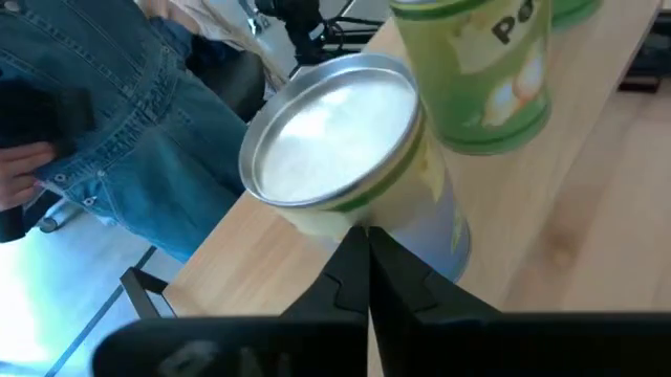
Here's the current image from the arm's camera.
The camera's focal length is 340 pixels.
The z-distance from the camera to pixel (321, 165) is 107 millimeters.
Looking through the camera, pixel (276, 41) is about 2254 millimeters away.
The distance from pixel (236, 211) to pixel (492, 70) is 198 millimeters.
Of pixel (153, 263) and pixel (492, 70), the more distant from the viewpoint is pixel (153, 263).
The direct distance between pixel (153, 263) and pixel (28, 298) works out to 1141 millimeters.
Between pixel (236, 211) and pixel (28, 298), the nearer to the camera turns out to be pixel (236, 211).
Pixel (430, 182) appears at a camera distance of 113 millimeters.
